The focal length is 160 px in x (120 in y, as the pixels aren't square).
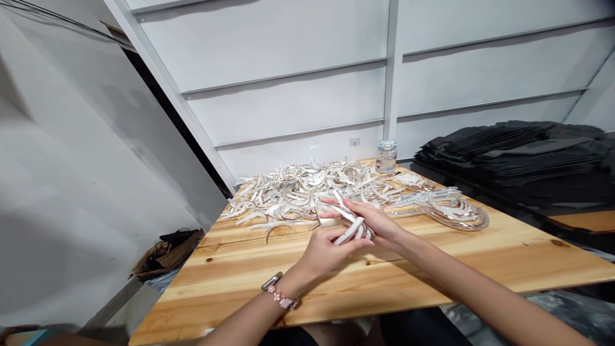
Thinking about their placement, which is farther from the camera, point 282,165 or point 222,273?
point 282,165

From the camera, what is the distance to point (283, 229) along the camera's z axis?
441 mm

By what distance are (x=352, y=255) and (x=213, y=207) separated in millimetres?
1493

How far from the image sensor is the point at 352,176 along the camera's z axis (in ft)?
2.096

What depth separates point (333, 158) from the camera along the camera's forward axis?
0.883 m

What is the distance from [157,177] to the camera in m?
1.033

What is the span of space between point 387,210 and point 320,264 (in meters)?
0.312

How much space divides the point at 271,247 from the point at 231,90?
0.798m

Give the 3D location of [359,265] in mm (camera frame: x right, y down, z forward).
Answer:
(101, 243, 308)

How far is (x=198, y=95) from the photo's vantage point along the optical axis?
684mm

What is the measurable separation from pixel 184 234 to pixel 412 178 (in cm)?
160.4

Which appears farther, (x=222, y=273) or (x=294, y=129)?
(x=294, y=129)

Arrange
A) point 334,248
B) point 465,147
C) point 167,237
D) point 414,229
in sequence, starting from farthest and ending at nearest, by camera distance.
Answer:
point 167,237, point 465,147, point 414,229, point 334,248

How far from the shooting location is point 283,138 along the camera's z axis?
0.816m

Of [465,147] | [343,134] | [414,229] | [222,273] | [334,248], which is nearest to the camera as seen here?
[334,248]

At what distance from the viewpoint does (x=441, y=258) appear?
0.223m

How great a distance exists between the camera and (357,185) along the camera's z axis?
580 mm

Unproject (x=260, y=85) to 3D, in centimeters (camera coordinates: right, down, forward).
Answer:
(-19.5, -48.7, 67.9)

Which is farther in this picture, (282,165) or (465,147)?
(282,165)

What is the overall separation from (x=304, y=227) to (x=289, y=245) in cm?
7.6

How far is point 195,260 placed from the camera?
38.6 centimetres

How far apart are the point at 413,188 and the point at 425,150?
380 mm

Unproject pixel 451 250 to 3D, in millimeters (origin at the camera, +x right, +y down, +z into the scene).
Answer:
(283, 204, 313)
